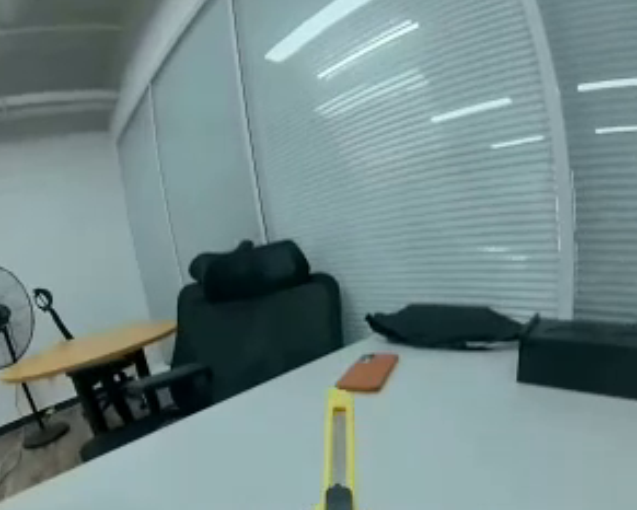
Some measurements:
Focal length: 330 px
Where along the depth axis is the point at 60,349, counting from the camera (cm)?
155.5 cm
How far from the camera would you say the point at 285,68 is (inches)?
47.1 in
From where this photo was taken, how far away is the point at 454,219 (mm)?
811 mm
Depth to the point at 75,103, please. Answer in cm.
253.7 cm
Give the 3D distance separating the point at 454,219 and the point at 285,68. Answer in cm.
83.0 cm
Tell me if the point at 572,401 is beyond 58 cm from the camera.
No
